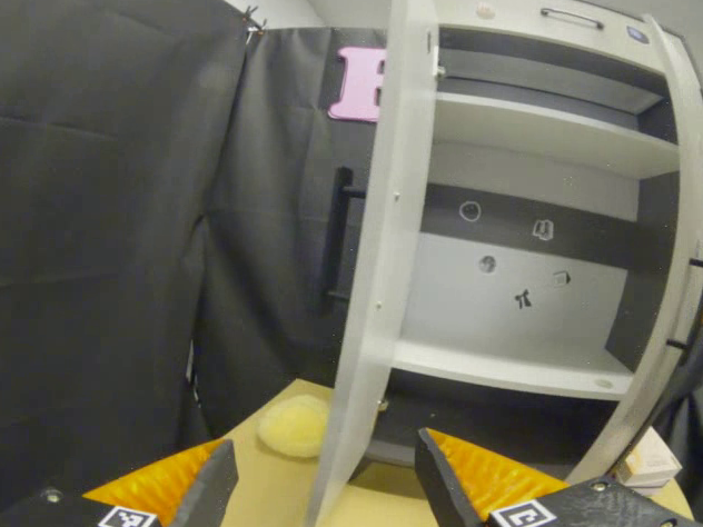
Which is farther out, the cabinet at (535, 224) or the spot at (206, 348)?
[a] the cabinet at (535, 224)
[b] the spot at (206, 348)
[b]
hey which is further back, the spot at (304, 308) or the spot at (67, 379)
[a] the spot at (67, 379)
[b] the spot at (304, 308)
[b]
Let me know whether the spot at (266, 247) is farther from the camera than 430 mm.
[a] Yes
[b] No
[a]
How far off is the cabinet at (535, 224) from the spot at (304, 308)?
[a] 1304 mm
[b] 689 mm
[b]
